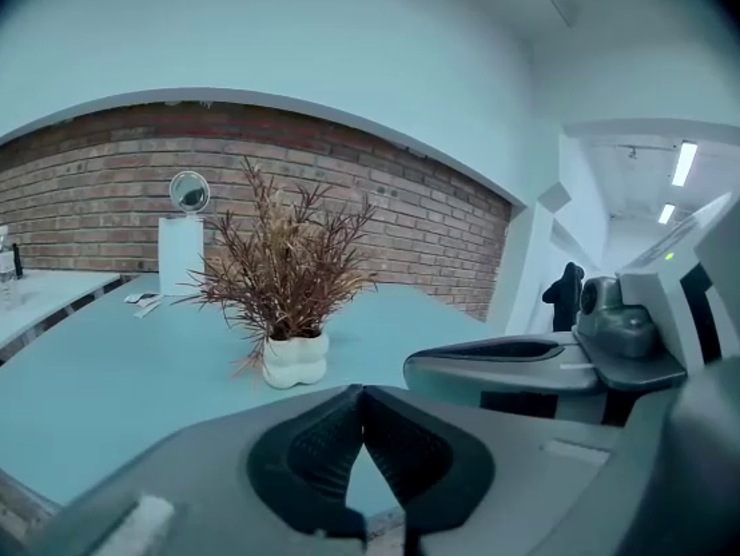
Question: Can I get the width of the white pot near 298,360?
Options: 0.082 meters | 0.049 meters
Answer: 0.082 meters

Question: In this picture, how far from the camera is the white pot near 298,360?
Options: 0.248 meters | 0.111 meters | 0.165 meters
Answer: 0.248 meters

